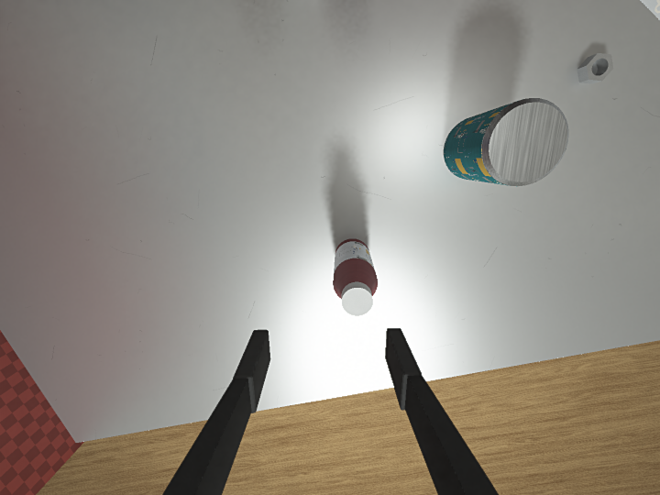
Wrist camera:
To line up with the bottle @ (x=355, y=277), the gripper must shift right.
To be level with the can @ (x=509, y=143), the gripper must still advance five inches.
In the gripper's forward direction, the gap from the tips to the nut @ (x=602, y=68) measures eight inches.
